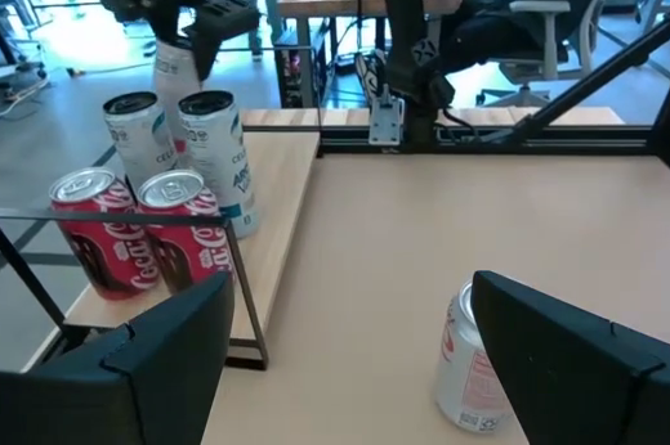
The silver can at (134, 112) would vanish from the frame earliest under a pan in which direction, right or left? right
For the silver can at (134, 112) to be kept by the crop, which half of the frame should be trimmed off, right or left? right
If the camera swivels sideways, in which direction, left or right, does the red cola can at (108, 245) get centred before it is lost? left
